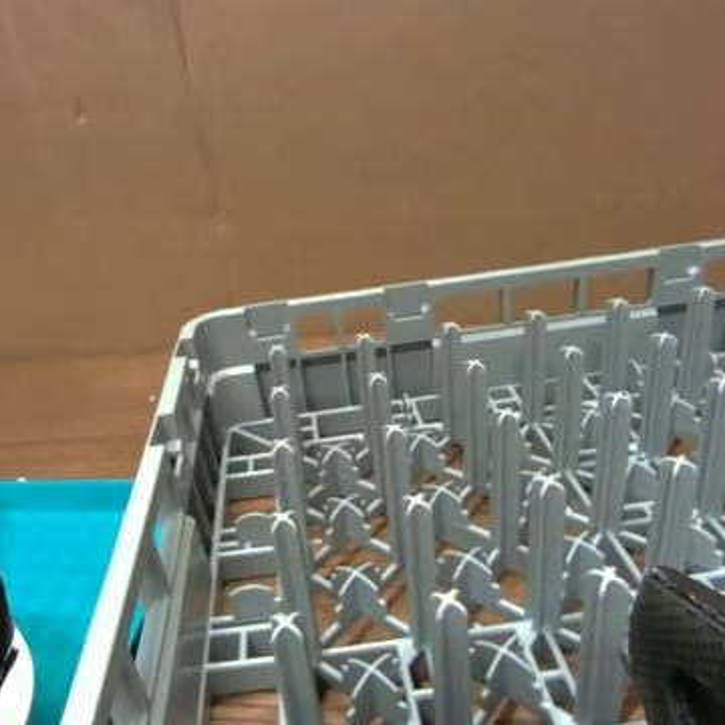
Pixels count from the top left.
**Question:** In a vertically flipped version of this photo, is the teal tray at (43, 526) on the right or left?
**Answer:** left

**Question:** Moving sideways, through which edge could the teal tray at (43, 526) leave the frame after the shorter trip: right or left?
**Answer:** left

